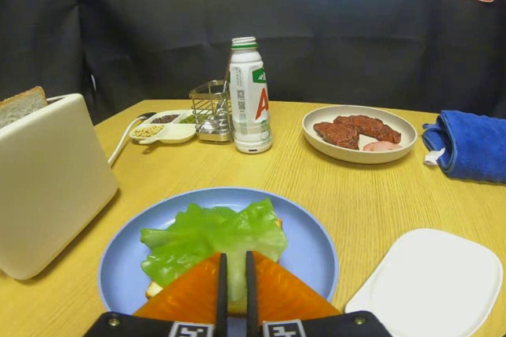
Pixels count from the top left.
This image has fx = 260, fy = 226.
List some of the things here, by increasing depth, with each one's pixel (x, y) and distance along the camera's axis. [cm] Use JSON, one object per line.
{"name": "white bowl", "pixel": [409, 132], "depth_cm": 38.5}
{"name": "white bottle", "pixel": [250, 114], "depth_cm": 39.2}
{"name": "brown meat piece", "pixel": [342, 135], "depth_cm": 40.7}
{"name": "brown meat piece", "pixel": [372, 127], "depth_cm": 42.7}
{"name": "metal wire basket", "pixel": [211, 103], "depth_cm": 44.6}
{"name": "white plastic tray", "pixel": [174, 132], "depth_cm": 50.2}

